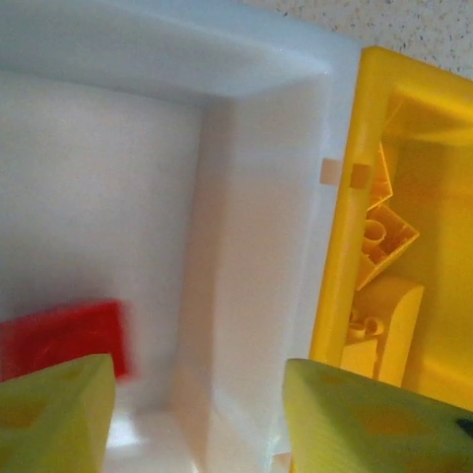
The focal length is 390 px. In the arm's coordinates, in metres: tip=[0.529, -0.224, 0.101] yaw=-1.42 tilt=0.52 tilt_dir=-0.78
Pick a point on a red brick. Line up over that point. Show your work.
Red brick: pixel (60, 338)
Going straight down, the gripper lands at: (121, 286)
Offset right in the image ~ -0.028 m
Offset up in the image ~ -0.009 m
Image right, in the arm's axes = (cos(yaw), sin(yaw)) = (cos(-1.42), sin(-1.42)) = (0.150, -0.989)
Image up, in the arm's axes = (-sin(yaw), cos(yaw)) = (0.989, 0.150)
Move = offset right * image right + offset up * image up = -0.028 * (0.150, -0.989) + (-0.009) * (0.989, 0.150) = (-0.013, 0.026) m
New position = tip + move = (0.529, -0.224) + (-0.013, 0.026) = (0.516, -0.198) m
Length of the move = sqrt((-0.013)**2 + 0.026**2) = 0.029 m
Lined up before the move (within 0.02 m)? 0.029 >= 0.02, so no
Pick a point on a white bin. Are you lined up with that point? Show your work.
White bin: pixel (252, 247)
Going straight down, the gripper lands at: (121, 286)
Offset right in the image ~ 0.032 m
Offset up in the image ~ 0.024 m
Image right, in the arm's axes = (cos(yaw), sin(yaw)) = (cos(-1.42), sin(-1.42)) = (0.150, -0.989)
Image up, in the arm's axes = (-sin(yaw), cos(yaw)) = (0.989, 0.150)
Move = offset right * image right + offset up * image up = 0.032 * (0.150, -0.989) + 0.024 * (0.989, 0.150) = (0.029, -0.028) m
New position = tip + move = (0.529, -0.224) + (0.029, -0.028) = (0.558, -0.252) m
Length of the move = sqrt(0.029**2 + (-0.028)**2) = 0.040 m
Lined up (within 0.02 m)? 0.040 >= 0.02, so no
